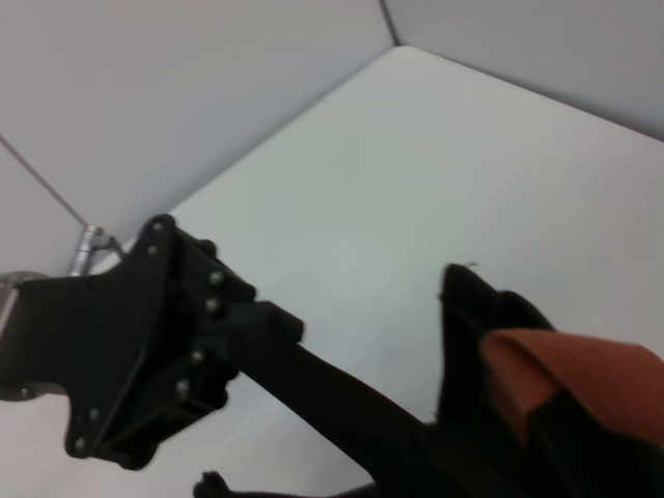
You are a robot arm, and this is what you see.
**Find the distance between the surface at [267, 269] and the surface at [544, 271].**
24.1 cm.

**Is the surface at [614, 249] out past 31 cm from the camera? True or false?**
True.

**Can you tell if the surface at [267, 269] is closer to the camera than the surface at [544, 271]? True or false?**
False.

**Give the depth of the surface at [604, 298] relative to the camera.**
41.2 cm.

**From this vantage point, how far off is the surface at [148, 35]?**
62.1 cm.

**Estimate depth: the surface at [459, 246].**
49.2 cm.

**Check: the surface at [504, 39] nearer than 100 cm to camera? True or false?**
True.

